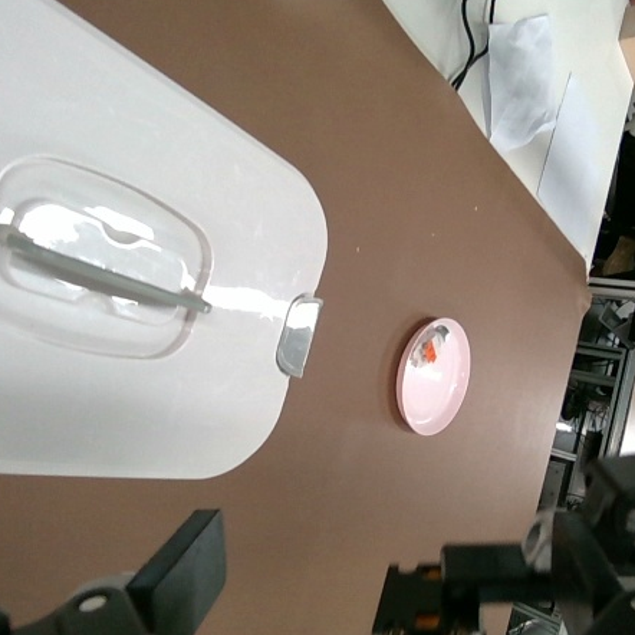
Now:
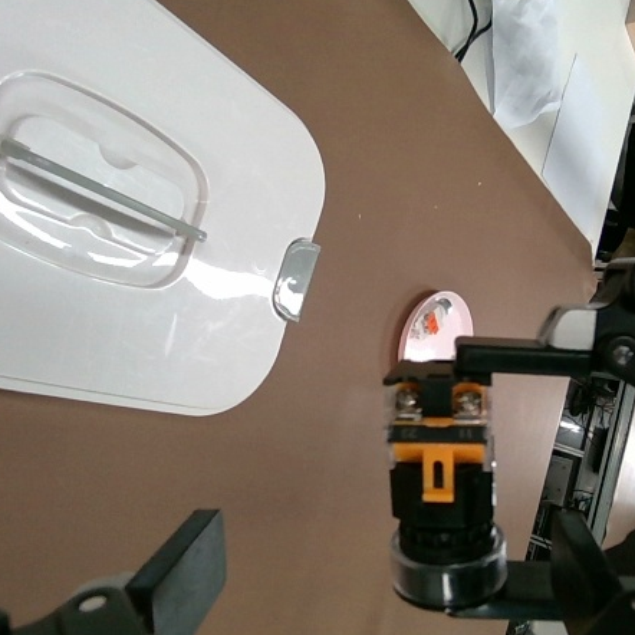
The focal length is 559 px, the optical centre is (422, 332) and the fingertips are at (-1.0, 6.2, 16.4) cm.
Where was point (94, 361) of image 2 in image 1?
[97, 436]
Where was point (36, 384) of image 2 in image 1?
[39, 465]
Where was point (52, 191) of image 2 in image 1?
[57, 274]
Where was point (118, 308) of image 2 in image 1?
[122, 382]
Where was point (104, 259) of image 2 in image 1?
[107, 335]
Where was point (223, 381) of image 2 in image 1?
[227, 443]
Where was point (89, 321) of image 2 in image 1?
[93, 398]
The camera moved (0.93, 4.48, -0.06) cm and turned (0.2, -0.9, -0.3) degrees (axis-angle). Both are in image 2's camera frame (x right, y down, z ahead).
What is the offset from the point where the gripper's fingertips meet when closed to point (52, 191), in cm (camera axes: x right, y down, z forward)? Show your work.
Match in image 1: (57, 274)
Lens distortion: small
Corrected for the turn = (57, 274) rotated by (-0.2, 0.9, 0.3) degrees = (70, 275)
Parallax in y = 275 − 191 = 84 px
Pixels from centre = 275 − 332 = -57 px
Depth = (focal length × move down − pixels from centre × move ahead) ÷ parallax = (559 × 4.48 − (-57) × (-0.06)) ÷ 84 = (2504.32 − 3.42) ÷ 84 = 2500.9 ÷ 84 = 29.8 cm
Right of the camera ≈ -20.0 cm
Down from the camera ≈ -7.6 cm
From the fingertips = (right, down, depth) − fingertips = (-20.0, -7.6, 29.8) − (-1.0, 6.2, 16.4) = (-19.0, -13.8, 13.4) cm
Between the fingers? no
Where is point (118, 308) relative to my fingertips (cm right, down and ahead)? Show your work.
Match in image 1: (122, 382)
Lens distortion: small
Corrected for the turn = (122, 382) rotated by (-0.2, 0.9, 0.3) degrees = (133, 382)
Parallax in y = 382 − 308 = 74 px
Pixels from centre = 382 − 332 = 50 px
Depth = (focal length × move down − pixels from centre × move ahead) ÷ parallax = (559 × 4.48 − 50 × (-0.06)) ÷ 74 = (2504.32 − (-3)) ÷ 74 = 2507.32 ÷ 74 = 33.9 cm
Right of the camera ≈ -18.7 cm
Down from the camera ≈ -1.5 cm
From the fingertips = (right, down, depth) − fingertips = (-18.7, -1.5, 33.9) − (-1.0, 6.2, 16.4) = (-17.7, -7.7, 17.5) cm
Between the fingers? no
